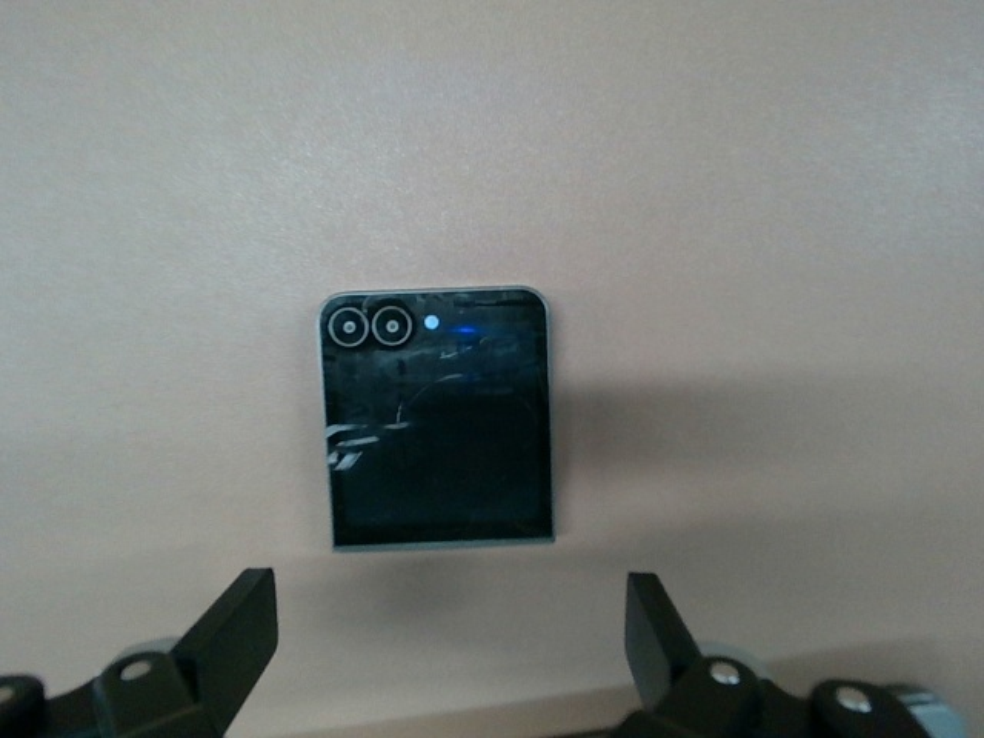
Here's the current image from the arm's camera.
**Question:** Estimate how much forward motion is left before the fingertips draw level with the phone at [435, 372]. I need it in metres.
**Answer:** 0.033

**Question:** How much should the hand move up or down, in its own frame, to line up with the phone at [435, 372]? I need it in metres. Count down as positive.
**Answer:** -0.056

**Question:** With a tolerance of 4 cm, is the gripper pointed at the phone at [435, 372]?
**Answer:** no

